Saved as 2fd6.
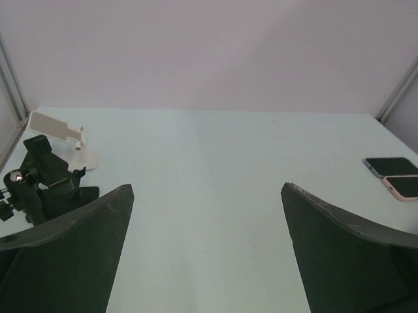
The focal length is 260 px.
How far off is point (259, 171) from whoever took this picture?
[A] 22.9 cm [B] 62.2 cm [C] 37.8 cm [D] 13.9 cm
B
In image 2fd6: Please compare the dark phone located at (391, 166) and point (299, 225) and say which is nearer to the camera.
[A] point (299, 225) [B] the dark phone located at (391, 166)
A
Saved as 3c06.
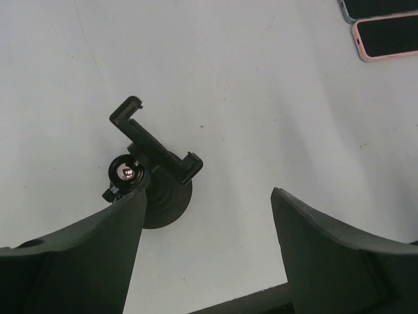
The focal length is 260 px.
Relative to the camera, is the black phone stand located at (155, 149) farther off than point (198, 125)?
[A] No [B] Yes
A
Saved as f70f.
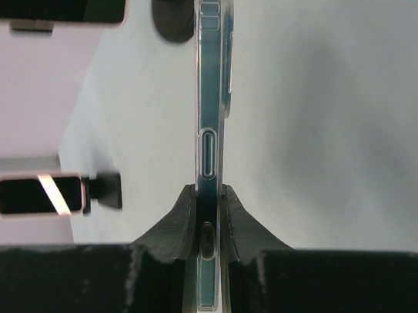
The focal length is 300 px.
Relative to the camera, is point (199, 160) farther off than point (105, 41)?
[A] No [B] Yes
A
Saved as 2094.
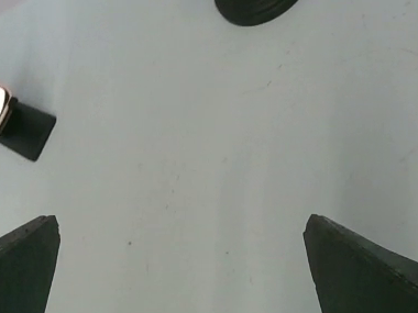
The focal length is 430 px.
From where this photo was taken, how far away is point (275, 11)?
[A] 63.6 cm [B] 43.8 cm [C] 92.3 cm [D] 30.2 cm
B
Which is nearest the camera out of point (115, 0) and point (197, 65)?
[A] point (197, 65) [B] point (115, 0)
A
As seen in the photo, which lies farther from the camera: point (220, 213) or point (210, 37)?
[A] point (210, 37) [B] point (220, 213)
A
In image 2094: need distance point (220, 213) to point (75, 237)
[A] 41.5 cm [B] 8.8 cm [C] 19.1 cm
C
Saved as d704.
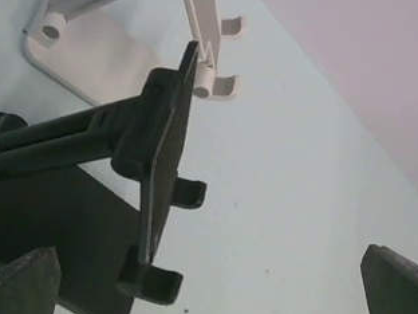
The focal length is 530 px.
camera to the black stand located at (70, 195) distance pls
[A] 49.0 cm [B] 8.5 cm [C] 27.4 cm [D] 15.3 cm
C
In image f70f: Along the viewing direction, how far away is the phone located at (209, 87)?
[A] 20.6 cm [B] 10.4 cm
B
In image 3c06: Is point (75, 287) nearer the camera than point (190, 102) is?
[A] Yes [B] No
A
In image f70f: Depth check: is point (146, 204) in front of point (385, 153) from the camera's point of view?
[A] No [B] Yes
A
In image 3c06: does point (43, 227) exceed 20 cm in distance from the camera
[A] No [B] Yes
B
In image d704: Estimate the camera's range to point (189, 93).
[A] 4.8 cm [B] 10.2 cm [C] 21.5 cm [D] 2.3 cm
C
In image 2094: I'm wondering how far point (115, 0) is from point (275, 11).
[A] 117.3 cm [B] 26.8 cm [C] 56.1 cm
B
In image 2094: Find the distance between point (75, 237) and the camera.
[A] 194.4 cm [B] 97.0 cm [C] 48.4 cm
C
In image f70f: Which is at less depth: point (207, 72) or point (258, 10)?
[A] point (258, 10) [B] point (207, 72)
B
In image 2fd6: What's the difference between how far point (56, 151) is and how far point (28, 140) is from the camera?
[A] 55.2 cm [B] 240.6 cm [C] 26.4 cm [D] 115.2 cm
C
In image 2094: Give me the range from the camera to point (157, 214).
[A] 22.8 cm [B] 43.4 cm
B
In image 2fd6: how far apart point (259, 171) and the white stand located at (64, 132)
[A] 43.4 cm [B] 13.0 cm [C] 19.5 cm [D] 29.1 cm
A
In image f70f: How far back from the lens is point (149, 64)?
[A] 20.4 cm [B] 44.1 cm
B
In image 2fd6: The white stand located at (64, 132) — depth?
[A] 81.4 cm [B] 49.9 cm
B
